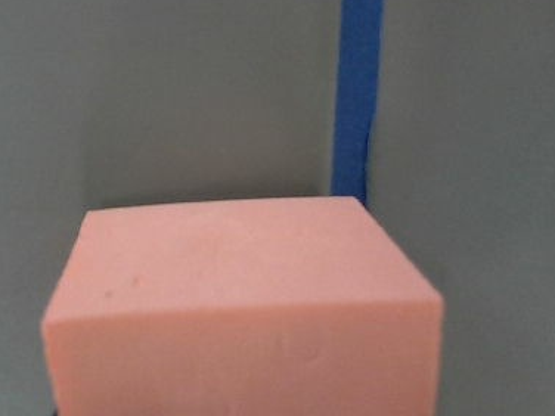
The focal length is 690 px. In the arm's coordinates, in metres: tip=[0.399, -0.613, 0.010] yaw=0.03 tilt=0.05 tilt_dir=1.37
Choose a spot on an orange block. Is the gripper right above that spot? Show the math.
Orange block: at (242, 347)
Spot straight below the gripper: (226, 371)
Offset right in the image: about -0.001 m
Offset up in the image: about 0.030 m
Image right, in the arm's axes = (cos(yaw), sin(yaw)) = (cos(0.03), sin(0.03)) = (1.000, 0.030)
Image up, in the arm's axes = (-sin(yaw), cos(yaw)) = (-0.030, 1.000)
Move = offset right * image right + offset up * image up = -0.001 * (1.000, 0.030) + 0.030 * (-0.030, 1.000) = (-0.002, 0.030) m
Goal = tip + move = (0.399, -0.613) + (-0.002, 0.030) = (0.397, -0.583) m
Length of the move = sqrt((-0.002)^2 + 0.030^2) = 0.030 m
Lined up (within 0.02 m)? 0.030 >= 0.02, so no
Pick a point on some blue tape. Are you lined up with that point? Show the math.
Blue tape: at (360, 33)
Spot straight below the gripper: (226, 371)
Offset right in the image: about 0.034 m
Offset up in the image: about 0.084 m
Image right, in the arm's axes = (cos(yaw), sin(yaw)) = (cos(0.03), sin(0.03)) = (1.000, 0.030)
Image up, in the arm's axes = (-sin(yaw), cos(yaw)) = (-0.030, 1.000)
Move = offset right * image right + offset up * image up = 0.034 * (1.000, 0.030) + 0.084 * (-0.030, 1.000) = (0.031, 0.085) m
Goal = tip + move = (0.399, -0.613) + (0.031, 0.085) = (0.430, -0.528) m
Length of the move = sqrt(0.031^2 + 0.085^2) = 0.090 m
Lined up (within 0.02 m)? 0.090 >= 0.02, so no
